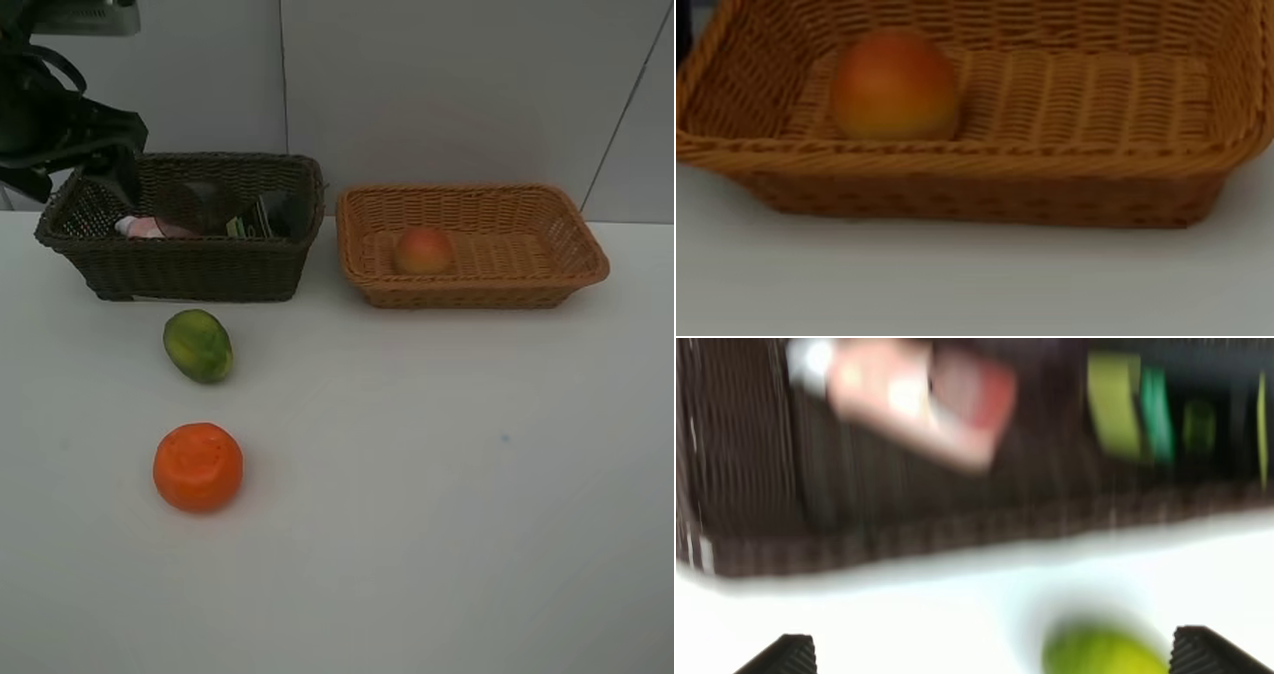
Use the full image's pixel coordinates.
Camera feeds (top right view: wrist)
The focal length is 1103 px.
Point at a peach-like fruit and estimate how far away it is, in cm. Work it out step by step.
Location: (895, 85)
Edges: (831, 85), (960, 85)
Apparent size = 960 - 831 = 129 px
Actual size ≈ 6.8 cm
Distance from the camera = focal length × actual size / apparent size = 1103 × 6.8 / 129 = 58.1 cm
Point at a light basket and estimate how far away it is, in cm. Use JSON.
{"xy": [1018, 189], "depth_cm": 53.7}
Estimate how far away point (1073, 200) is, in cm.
54.3
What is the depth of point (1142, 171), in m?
0.50
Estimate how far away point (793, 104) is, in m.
0.65
